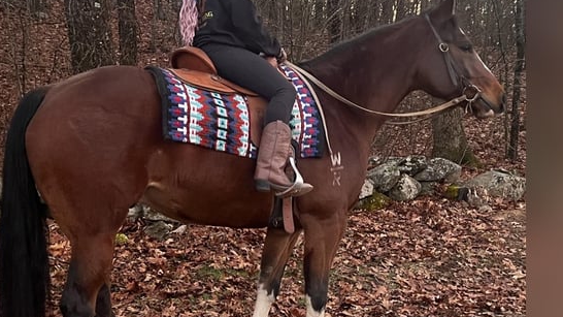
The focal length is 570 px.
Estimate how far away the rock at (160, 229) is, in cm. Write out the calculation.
Opposite edges: (144, 229), (173, 229)
Real size ≈ 33.0 cm
Size in the image = 173 − 144 = 29 px
Distance from the camera = focal length × real size ÷ size in the image = 570 × 33.0 ÷ 29 = 648.6 cm
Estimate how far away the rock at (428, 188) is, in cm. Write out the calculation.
Opposite edges: (418, 183), (439, 183)
Real size ≈ 31.9 cm
Size in the image = 439 − 418 = 21 px
Distance from the camera = focal length × real size ÷ size in the image = 570 × 31.9 ÷ 21 = 865.9 cm
